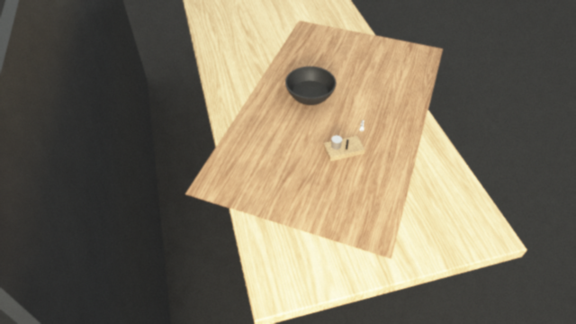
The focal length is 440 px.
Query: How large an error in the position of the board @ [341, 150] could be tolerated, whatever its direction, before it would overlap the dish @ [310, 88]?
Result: Approx. 12.1 cm
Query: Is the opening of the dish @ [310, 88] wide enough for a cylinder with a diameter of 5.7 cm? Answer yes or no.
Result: Yes
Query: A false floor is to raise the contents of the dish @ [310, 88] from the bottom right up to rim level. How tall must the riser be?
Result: Approx. 3.2 cm
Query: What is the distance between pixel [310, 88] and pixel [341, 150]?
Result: Approx. 22.6 cm
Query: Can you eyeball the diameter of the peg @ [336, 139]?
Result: Approx. 2.2 cm
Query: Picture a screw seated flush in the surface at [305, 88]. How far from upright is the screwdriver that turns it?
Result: Approx. 0 degrees
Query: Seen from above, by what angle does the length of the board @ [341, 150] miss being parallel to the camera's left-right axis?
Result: Approx. 16 degrees
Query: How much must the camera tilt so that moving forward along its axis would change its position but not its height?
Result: Approx. 49 degrees
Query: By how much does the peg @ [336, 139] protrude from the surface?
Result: Approx. 2.1 cm
